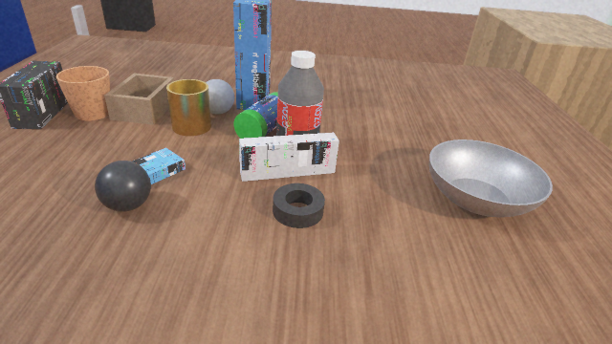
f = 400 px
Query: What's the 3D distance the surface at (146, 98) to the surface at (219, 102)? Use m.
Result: roughly 0.11 meters
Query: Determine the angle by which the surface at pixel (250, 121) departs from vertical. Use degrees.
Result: roughly 1°
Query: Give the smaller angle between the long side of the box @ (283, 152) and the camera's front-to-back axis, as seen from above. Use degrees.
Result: roughly 73°
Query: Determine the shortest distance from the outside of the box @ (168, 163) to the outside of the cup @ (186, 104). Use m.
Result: roughly 0.06 meters
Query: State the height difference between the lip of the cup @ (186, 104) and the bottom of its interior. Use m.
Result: roughly 0.06 meters
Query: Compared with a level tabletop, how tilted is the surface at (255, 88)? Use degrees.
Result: roughly 90°
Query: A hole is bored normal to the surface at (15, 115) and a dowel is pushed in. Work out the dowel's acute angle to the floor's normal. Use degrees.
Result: roughly 90°
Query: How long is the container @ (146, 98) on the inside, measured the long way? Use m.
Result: roughly 0.08 meters
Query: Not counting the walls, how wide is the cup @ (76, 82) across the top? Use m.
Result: roughly 0.07 meters
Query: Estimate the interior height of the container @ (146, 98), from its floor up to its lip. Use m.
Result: roughly 0.03 meters
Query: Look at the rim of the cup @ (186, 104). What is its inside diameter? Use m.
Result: roughly 0.05 meters
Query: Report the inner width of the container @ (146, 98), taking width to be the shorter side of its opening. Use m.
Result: roughly 0.05 meters
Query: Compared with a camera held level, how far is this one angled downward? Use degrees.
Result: roughly 34°
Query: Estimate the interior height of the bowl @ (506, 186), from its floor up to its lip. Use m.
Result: roughly 0.04 meters
